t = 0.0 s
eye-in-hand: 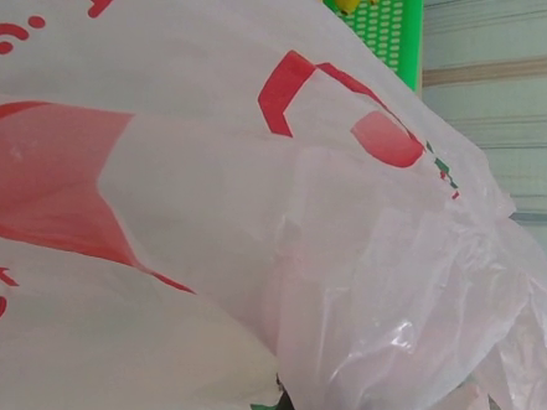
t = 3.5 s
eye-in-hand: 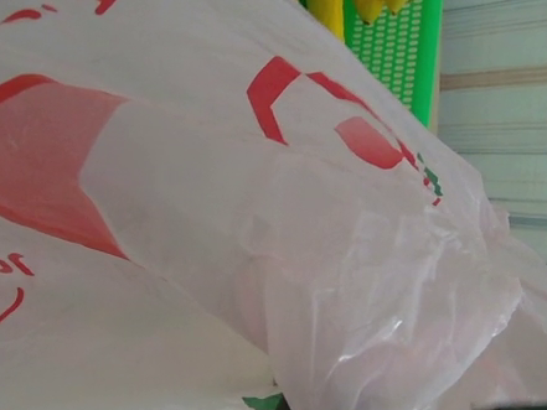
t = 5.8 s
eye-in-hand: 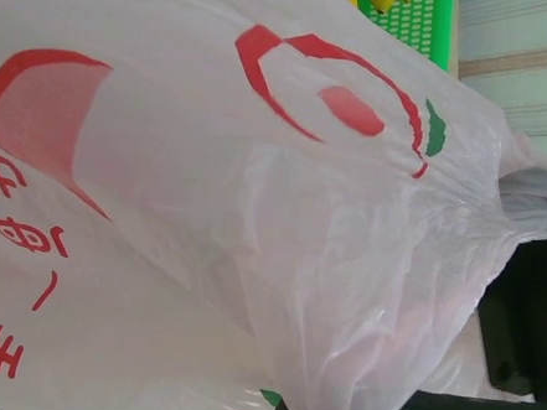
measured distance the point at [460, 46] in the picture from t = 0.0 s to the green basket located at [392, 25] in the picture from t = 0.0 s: 347 mm
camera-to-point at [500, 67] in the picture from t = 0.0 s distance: 715 mm
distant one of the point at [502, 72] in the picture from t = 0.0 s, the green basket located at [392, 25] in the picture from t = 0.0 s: the point at [502, 72] in the picture from t = 0.0 s
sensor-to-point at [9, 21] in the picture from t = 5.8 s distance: 109 mm
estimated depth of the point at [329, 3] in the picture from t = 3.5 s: 437 mm
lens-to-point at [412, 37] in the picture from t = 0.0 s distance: 459 mm
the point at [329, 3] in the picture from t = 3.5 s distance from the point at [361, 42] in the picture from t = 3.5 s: 75 mm
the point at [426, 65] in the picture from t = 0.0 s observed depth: 786 mm
